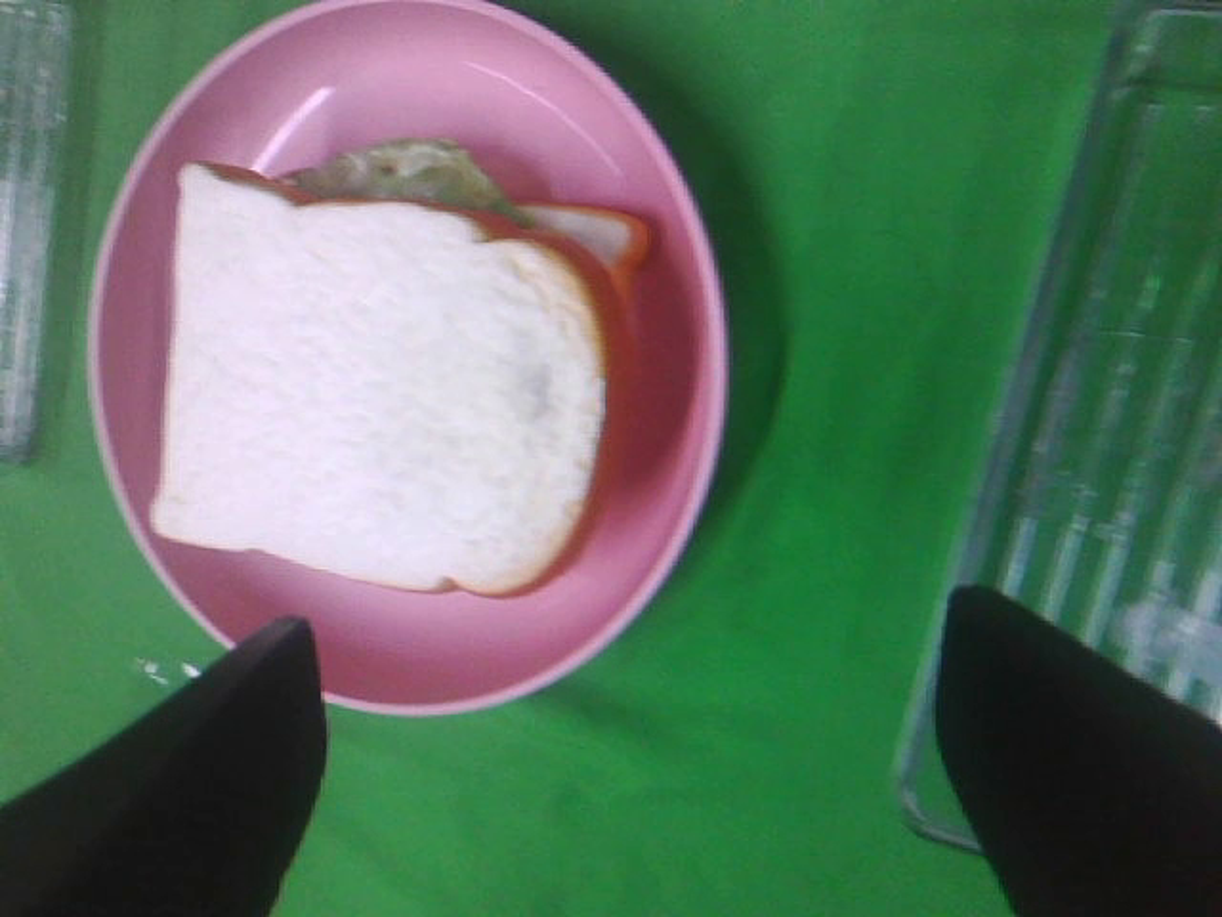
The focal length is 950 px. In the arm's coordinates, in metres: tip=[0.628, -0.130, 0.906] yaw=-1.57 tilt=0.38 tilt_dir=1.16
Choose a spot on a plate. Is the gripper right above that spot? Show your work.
Plate: pixel (340, 75)
Where the gripper would land: (795, 419)
Gap right in the image ≈ -0.141 m
Gap up in the image ≈ 0.095 m
Image right, in the arm's axes = (cos(yaw), sin(yaw)) = (cos(-1.57), sin(-1.57)) = (0.001, -1.000)
Image up, in the arm's axes = (-sin(yaw), cos(yaw)) = (1.000, 0.001)
Move = gap right · image right + gap up · image up = -0.141 · (0.001, -1.000) + 0.095 · (1.000, 0.001) = (0.095, 0.141) m
Target = tip + move = (0.628, -0.130) + (0.095, 0.141) = (0.723, 0.011) m
Distance to move = √(0.095² + 0.141²) = 0.170 m
Lined up (within 0.02 m)? 0.170 ≥ 0.02, so no
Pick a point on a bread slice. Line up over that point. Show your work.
Bread slice: pixel (388, 377)
Where the gripper would land: (795, 419)
Gap right in the image ≈ -0.096 m
Gap up in the image ≈ 0.014 m
Image right, in the arm's axes = (cos(yaw), sin(yaw)) = (cos(-1.57), sin(-1.57)) = (0.001, -1.000)
Image up, in the arm's axes = (-sin(yaw), cos(yaw)) = (1.000, 0.001)
Move = gap right · image right + gap up · image up = -0.096 · (0.001, -1.000) + 0.014 · (1.000, 0.001) = (0.014, 0.096) m
Target = tip + move = (0.628, -0.130) + (0.014, 0.096) = (0.642, -0.034) m
Distance to move = √(0.014² + 0.096²) = 0.097 m
Already lined up (within 0.02 m)? 0.097 ≥ 0.02, so no
